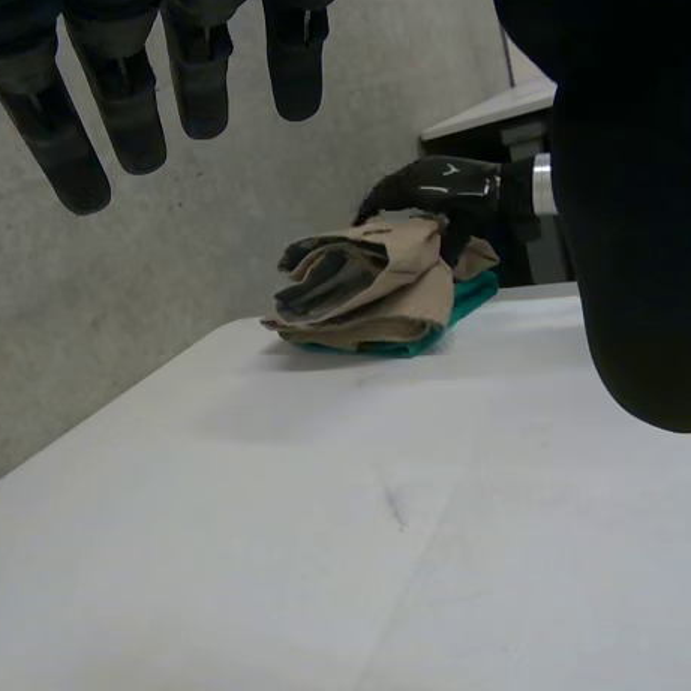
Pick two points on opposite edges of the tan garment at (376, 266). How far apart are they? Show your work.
Physical size ≈ 12.9 cm
Edge pixels: (370, 222), (388, 340)
Size in the image = √((388 - 370)² + (340 - 222)²) = 119 px
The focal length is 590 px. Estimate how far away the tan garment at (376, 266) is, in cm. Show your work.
Distance = focal length × physical size / size in the image = 590 × 12.9 / 119 = 64.0 cm
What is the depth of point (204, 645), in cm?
34.9
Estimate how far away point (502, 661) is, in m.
0.282
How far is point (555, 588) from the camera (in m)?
0.311
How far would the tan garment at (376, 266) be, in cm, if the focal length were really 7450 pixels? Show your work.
Distance = focal length × physical size / size in the image = 7450 × 12.9 / 119 = 807.6 cm
